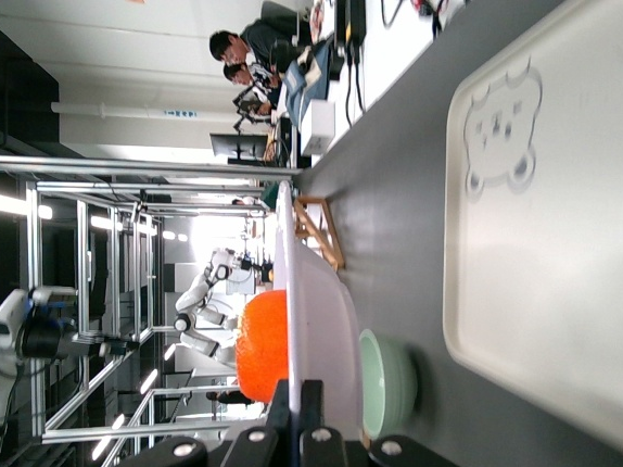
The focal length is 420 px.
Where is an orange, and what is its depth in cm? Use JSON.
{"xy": [262, 341], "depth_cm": 22.8}
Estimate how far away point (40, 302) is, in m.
0.743
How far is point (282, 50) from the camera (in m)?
1.328
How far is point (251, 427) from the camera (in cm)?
12.6
